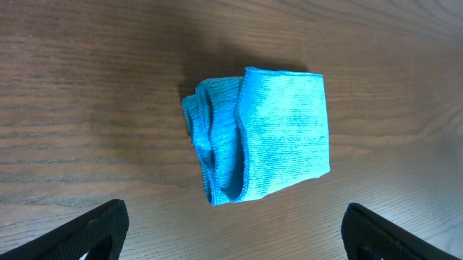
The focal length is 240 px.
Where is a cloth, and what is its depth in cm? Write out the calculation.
Position in the image: (256, 115)
Endpoints: (246, 67), (278, 190)
Span in pixels = √((278 − 246)² + (190 − 67)²) = 127 px
True span ≈ 11.8 cm
Distance = focal length × true span ÷ span in pixels = 240 × 11.8 ÷ 127 = 22.3 cm
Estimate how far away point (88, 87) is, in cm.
20.0
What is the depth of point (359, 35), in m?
0.356
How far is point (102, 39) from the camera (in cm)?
20.8
